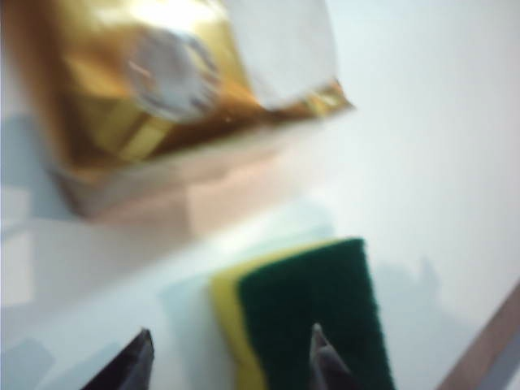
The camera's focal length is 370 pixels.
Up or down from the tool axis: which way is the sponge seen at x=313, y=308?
The gripper should go down.

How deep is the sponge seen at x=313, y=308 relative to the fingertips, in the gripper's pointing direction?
Looks like 0.044 m.

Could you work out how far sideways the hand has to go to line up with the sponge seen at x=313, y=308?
Something like 0.028 m right.

